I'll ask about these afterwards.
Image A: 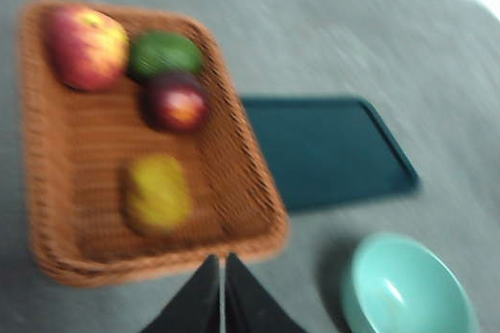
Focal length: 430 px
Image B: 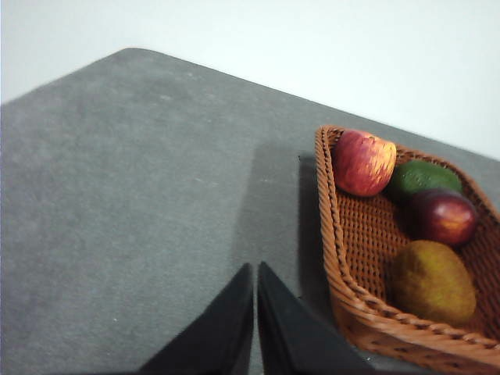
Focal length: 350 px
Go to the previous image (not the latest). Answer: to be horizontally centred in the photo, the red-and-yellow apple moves right.
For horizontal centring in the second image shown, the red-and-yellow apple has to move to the left.
